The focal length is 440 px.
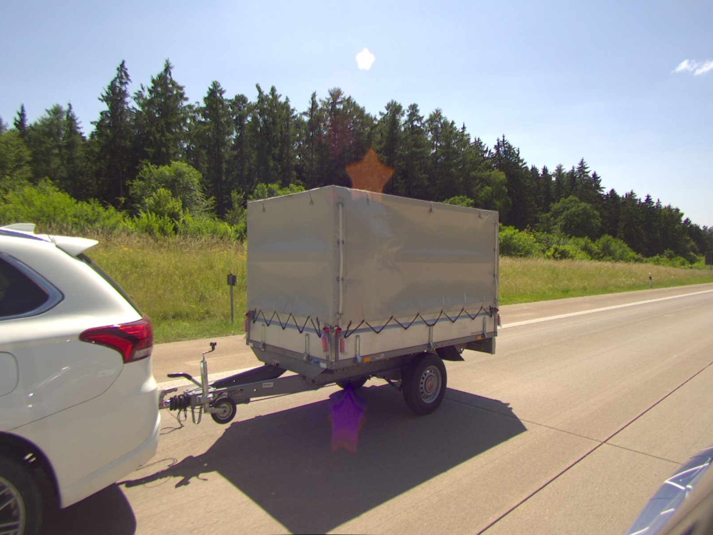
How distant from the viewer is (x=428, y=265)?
14.4ft

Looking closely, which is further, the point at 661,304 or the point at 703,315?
the point at 661,304

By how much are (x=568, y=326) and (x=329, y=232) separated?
27.8 ft

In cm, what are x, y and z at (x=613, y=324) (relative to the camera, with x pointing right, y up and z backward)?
(627, -134, -1134)

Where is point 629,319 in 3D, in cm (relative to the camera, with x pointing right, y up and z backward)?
(726, -134, -1240)

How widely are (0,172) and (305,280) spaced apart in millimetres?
40475

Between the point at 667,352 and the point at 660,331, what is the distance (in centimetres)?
273

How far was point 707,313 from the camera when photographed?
47.1ft

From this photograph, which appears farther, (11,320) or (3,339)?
(11,320)

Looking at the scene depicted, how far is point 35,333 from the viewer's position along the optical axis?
1975 millimetres

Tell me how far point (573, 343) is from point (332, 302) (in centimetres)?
606

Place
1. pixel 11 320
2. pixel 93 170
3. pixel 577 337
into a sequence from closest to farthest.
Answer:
pixel 11 320, pixel 577 337, pixel 93 170

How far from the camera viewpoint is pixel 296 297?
4786 millimetres

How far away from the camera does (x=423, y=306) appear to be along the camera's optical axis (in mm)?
4303

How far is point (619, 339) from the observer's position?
9158 mm

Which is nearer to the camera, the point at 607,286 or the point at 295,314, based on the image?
the point at 295,314

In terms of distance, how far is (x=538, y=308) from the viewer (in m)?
15.3

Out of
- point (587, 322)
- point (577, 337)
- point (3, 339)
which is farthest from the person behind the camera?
point (587, 322)

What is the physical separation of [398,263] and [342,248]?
22.9 inches

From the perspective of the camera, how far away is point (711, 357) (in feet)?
24.6

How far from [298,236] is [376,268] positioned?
4.24 ft

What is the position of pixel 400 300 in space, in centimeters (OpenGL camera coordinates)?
(39, -28, -398)

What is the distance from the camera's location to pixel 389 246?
3889 mm
